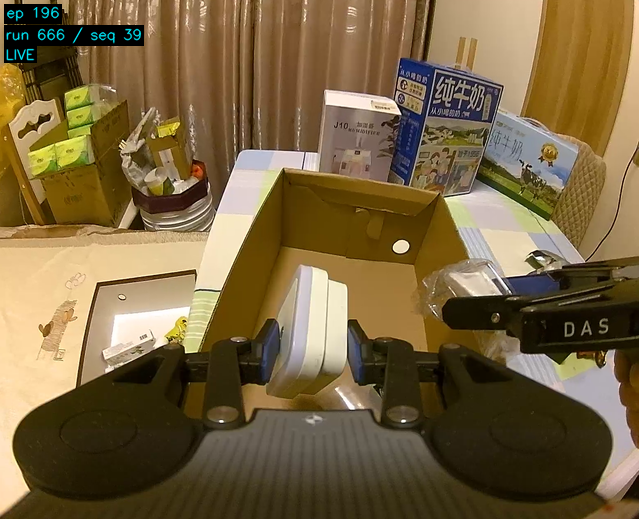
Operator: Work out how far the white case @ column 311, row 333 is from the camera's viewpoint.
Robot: The depth is 12.3 cm.
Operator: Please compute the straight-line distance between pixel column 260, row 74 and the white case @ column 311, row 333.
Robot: Around 142.8 cm.
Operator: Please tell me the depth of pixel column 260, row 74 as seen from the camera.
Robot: Roughly 121.5 cm.
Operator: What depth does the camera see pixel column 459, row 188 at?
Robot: Around 63.0 cm.
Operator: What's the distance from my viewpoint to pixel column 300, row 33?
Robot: Estimated at 112.4 cm.
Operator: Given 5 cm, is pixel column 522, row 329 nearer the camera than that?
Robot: no
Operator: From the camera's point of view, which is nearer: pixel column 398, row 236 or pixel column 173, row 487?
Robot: Pixel column 173, row 487, I think.
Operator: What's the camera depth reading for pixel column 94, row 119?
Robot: Its depth is about 85.2 cm.
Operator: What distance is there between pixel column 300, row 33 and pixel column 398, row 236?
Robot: Estimated: 123.7 cm.
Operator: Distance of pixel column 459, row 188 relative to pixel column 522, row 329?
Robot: Estimated: 60.2 cm.
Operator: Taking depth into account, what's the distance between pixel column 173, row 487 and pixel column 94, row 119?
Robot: 130.3 cm or so.
